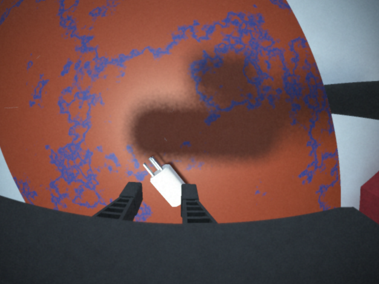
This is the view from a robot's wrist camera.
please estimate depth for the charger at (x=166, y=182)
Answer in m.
0.207 metres
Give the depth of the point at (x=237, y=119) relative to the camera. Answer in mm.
223 millimetres
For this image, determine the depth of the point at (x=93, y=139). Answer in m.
0.223 metres
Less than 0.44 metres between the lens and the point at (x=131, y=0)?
yes
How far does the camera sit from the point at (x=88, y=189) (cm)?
23.7 centimetres
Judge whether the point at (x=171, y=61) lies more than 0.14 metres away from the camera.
yes
